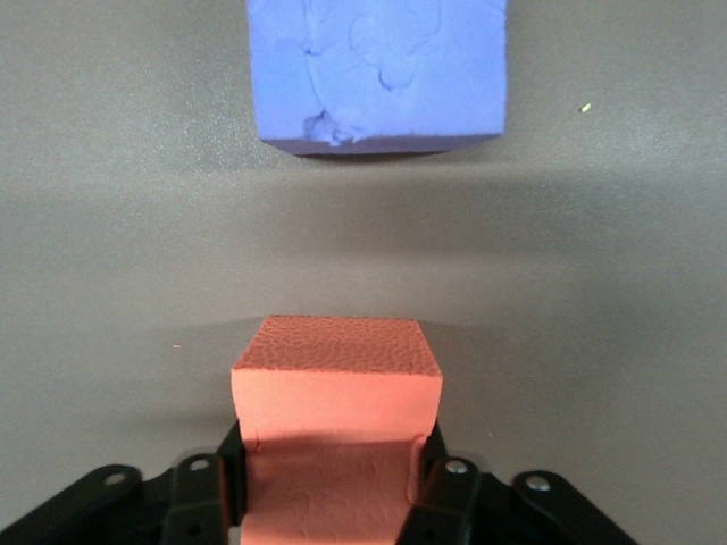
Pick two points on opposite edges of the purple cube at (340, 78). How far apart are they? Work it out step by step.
True size ≈ 6.2 cm
Edge pixels: (250, 78), (507, 78)
Apparent size = 507 - 250 = 257 px
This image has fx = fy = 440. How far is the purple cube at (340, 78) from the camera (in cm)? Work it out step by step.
Distance = focal length × true size / apparent size = 440 × 6.2 / 257 = 10.6 cm
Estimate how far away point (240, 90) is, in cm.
15.8
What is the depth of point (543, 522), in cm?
9.6
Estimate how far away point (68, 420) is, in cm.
18.4
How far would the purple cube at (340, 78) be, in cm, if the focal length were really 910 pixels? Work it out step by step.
Distance = focal length × true size / apparent size = 910 × 6.2 / 257 = 22.0 cm
